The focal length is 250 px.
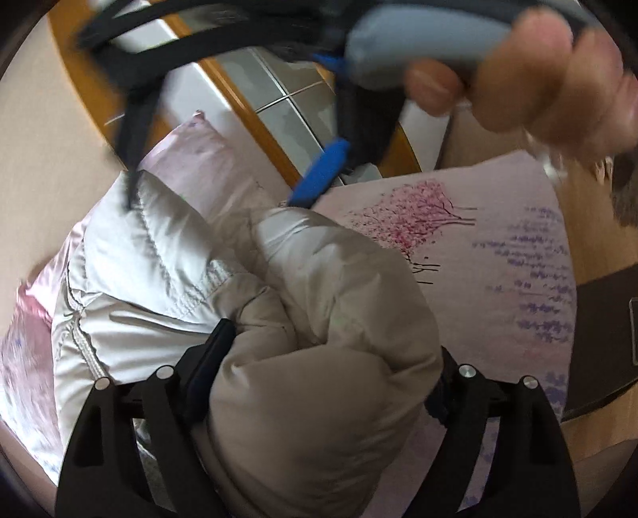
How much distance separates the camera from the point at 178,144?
0.394m

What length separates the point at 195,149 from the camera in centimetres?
41.8

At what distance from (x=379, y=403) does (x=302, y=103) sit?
1.546m

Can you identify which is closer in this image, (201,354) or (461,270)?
(201,354)

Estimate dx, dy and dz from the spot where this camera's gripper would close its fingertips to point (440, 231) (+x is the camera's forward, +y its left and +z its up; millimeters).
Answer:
(105, -129, 66)

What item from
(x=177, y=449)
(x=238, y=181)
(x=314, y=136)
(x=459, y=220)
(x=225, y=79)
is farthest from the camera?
(x=314, y=136)

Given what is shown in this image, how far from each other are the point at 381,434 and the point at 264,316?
0.216 feet

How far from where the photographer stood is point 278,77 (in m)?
1.128

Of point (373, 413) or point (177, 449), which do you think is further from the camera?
point (373, 413)

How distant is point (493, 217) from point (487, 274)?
0.264ft

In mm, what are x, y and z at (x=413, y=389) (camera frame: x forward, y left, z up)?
(66, -30, -41)

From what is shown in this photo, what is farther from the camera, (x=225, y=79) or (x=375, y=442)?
(x=225, y=79)

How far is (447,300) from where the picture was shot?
174 mm

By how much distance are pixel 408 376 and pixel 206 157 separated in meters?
0.504

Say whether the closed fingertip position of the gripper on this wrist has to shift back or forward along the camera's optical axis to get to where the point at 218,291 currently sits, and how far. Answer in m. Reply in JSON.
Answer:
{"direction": "back", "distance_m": 0.023}

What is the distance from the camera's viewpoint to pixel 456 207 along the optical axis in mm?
248

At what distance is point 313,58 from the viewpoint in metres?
0.092

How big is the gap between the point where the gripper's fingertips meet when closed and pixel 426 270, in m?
0.130

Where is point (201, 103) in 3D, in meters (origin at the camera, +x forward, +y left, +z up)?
(0.557, 0.348, 0.470)

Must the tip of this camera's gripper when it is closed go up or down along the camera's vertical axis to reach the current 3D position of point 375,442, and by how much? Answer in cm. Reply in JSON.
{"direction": "down", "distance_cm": 2.3}

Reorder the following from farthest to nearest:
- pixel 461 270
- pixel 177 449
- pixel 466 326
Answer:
pixel 461 270 > pixel 466 326 > pixel 177 449

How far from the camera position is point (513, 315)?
0.126 meters

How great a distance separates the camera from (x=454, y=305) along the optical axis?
166 mm

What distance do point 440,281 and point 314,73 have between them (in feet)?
5.406

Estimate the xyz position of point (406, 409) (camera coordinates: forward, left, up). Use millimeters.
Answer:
(63, -27, -46)

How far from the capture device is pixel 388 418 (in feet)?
0.204

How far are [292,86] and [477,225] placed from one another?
1442mm
